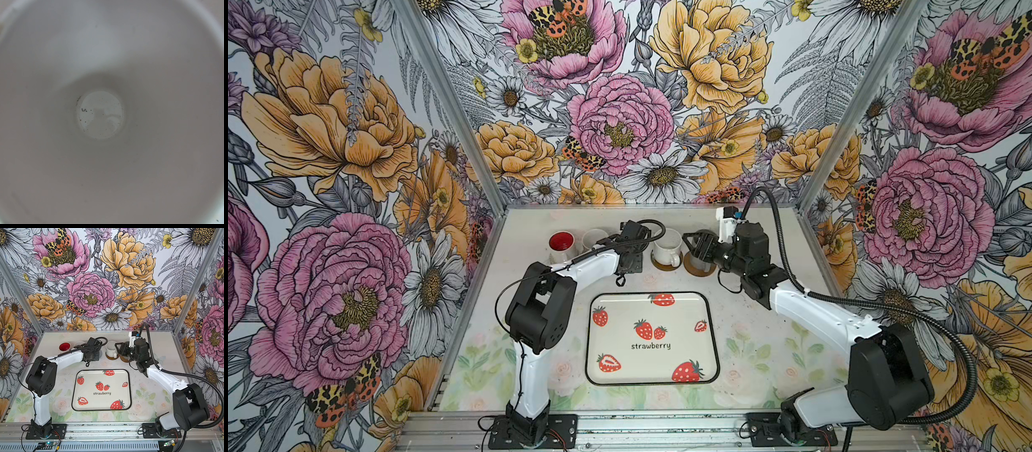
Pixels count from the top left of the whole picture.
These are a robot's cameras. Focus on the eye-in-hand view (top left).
Checking: how far is the spot at pixel (212, 6) from my camera right now? Report lengths in cm. Number only.
17.3

camera distance: the spot at pixel (117, 206) less than the spot at pixel (104, 122)?
yes

Distance of the spot at pixel (82, 220) from the lens? Report lengths in cm. Number only.
4.6

depth of the spot at pixel (96, 203)
Report lengths in cm. Number only.
5.4

How far is the spot at pixel (85, 195) from me, looking through this camera? Report lengths in cm. Number only.
5.7

Tell me the distance between the spot at pixel (96, 203) and the spot at pixel (117, 206). Report lengths in cm. Number only.
0.9

Check whether the distance from the camera to the spot at pixel (74, 222) is below 11 centimetres.
yes

